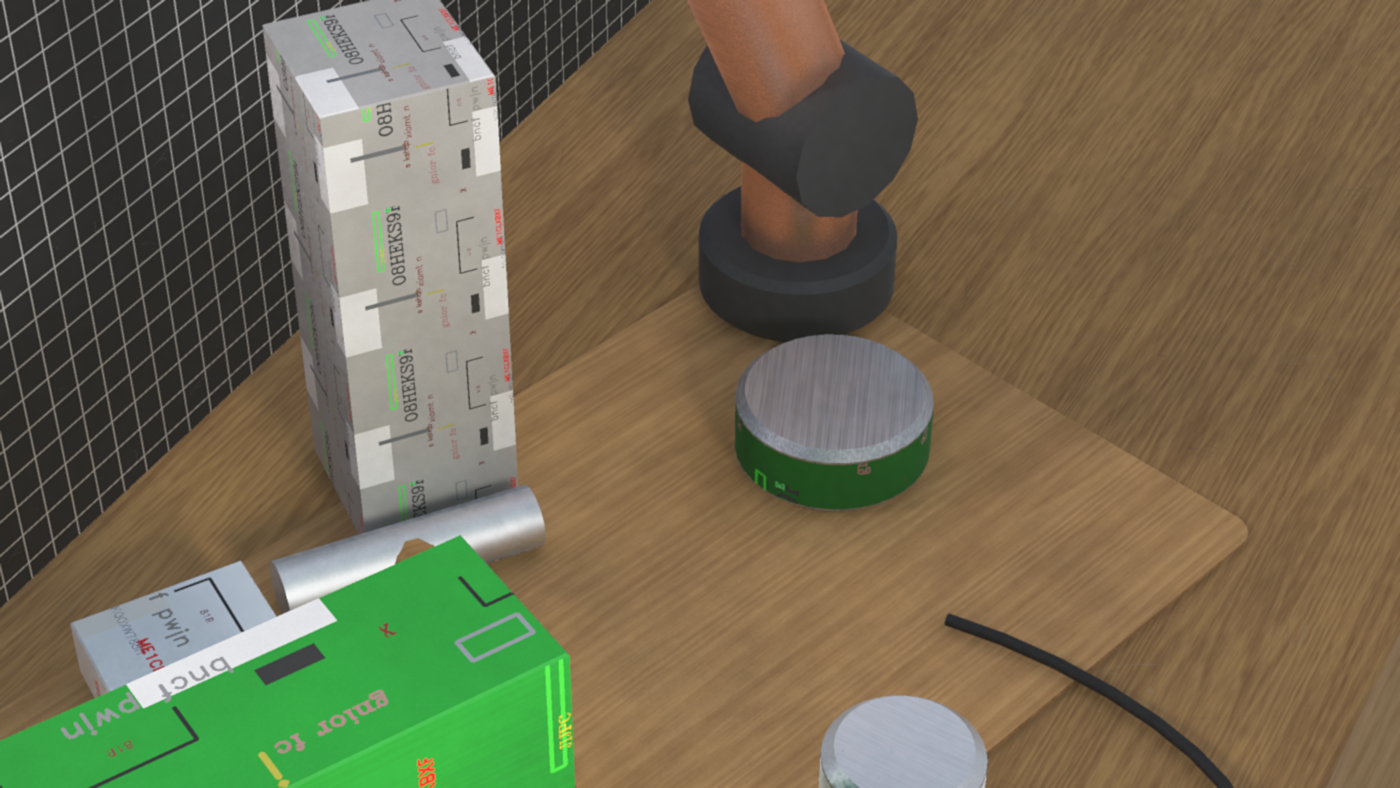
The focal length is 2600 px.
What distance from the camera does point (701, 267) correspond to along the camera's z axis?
1205mm

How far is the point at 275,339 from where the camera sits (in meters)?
1.653

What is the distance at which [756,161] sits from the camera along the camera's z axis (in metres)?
1.147

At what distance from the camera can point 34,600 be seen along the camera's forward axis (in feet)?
3.496

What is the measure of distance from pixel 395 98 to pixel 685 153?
37.3 cm

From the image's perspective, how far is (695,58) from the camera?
138.2 centimetres

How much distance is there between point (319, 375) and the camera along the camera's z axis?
107.9cm

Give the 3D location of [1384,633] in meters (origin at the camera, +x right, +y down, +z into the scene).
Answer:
(0.277, 0.097, 1.054)

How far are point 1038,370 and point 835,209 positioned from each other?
0.399ft

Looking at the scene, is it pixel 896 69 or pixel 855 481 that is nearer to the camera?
pixel 855 481

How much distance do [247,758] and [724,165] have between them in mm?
660

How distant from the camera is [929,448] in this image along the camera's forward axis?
3.677 feet

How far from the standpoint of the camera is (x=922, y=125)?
1.334 meters

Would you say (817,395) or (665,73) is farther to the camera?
(665,73)

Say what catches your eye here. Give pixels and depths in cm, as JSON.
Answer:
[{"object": "can", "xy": [833, 423], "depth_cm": 109.6}]

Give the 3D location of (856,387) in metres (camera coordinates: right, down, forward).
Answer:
(0.067, -0.003, 1.114)

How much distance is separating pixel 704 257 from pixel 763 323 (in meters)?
0.042
